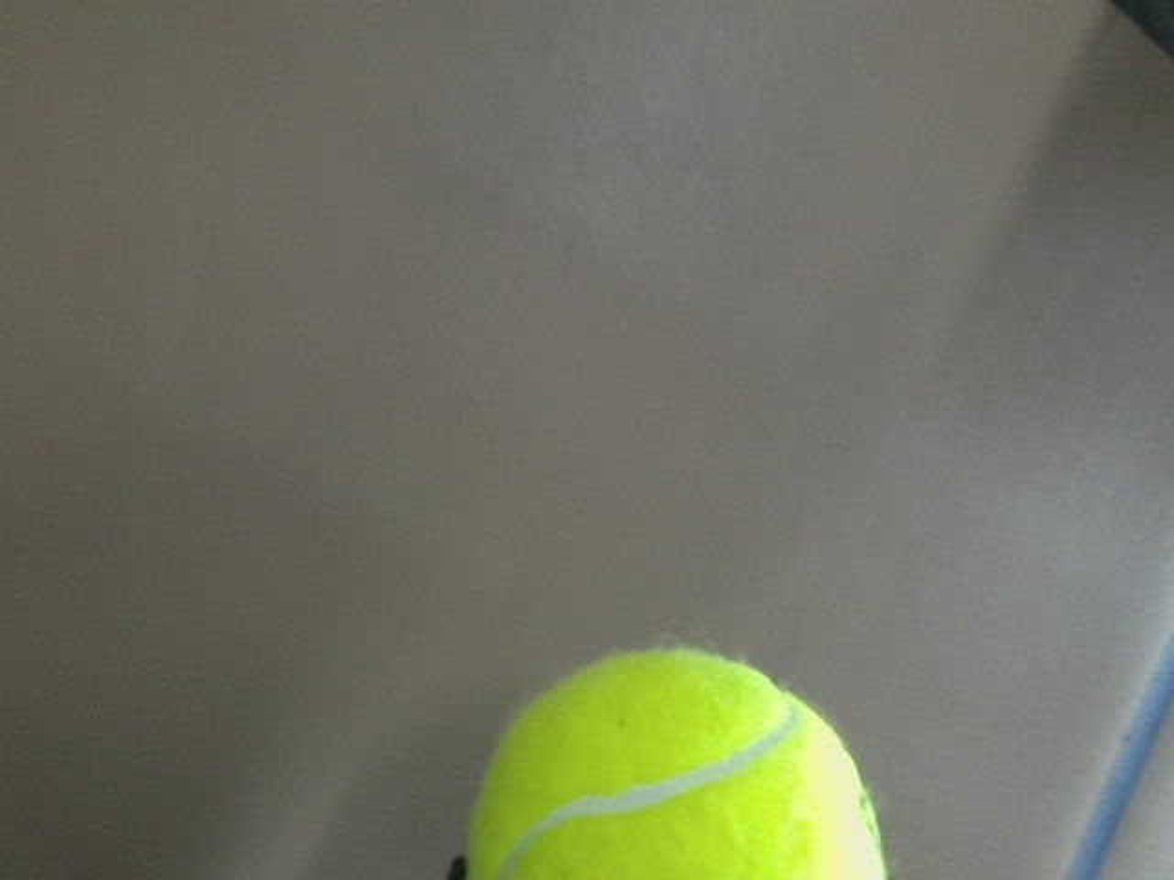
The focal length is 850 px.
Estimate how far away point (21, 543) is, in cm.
19.5
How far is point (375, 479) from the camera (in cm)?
21.3
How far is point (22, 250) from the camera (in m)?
0.196
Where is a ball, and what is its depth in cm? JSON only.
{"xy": [666, 765], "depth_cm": 12.8}
